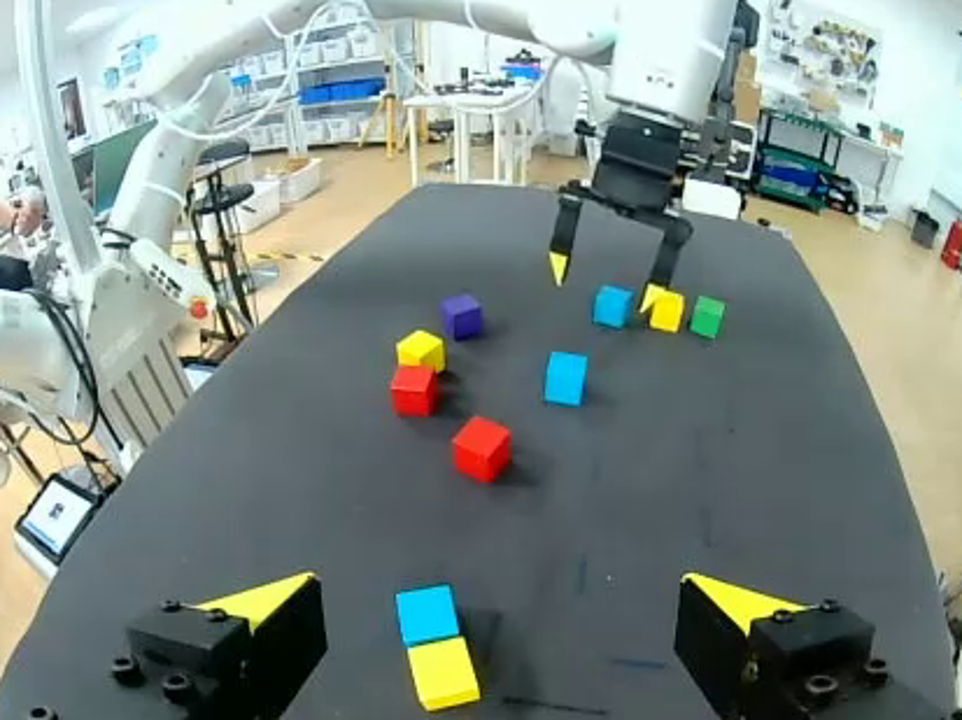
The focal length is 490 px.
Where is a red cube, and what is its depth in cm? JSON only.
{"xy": [485, 443], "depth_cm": 33.6}
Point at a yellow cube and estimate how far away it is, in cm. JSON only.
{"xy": [443, 672], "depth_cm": 22.0}
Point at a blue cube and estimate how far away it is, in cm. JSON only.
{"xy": [427, 611], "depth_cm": 24.4}
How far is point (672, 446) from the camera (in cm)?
38.0
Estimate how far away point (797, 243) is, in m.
2.690
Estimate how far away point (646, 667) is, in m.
0.250
